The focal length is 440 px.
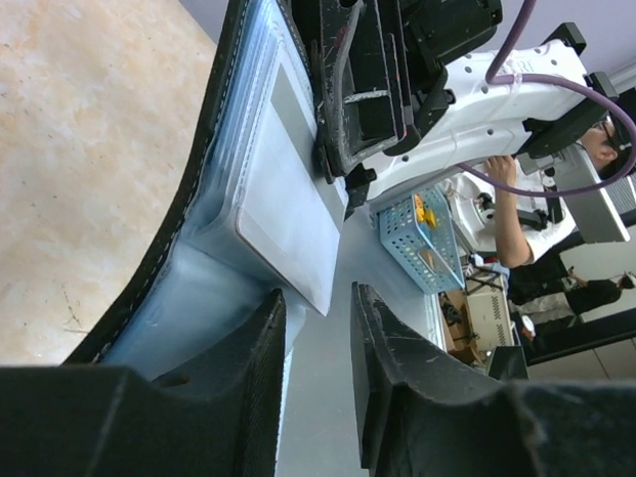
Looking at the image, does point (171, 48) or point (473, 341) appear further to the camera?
point (473, 341)

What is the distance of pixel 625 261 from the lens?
4.158 metres

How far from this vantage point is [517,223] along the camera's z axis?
132.4cm

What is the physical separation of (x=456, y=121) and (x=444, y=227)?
0.697m

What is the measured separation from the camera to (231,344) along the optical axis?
0.096 metres

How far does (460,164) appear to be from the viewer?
19.76 inches

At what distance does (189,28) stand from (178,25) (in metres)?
0.024

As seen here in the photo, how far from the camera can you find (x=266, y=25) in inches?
5.07

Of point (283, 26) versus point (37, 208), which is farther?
point (37, 208)

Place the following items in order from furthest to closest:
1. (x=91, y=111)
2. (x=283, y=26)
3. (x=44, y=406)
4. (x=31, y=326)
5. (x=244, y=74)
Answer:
(x=91, y=111) → (x=31, y=326) → (x=283, y=26) → (x=244, y=74) → (x=44, y=406)

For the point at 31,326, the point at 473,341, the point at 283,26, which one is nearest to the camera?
the point at 283,26

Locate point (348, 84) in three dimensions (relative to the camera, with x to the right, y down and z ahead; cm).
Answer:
(1.4, -6.9, 19.6)

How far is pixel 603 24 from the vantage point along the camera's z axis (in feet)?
2.125

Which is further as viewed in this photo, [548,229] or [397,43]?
[548,229]

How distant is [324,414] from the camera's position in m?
0.496

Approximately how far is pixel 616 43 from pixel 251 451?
0.824m

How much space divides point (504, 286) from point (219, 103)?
339.9cm

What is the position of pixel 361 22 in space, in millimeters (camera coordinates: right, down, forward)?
(19, -97, 197)

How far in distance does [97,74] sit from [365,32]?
0.337 meters

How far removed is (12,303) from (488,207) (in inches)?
55.35

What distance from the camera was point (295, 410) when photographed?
0.459 m

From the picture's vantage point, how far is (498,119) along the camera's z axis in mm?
443

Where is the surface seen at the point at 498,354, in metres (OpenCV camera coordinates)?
(1.178, 0.759, 2.863)
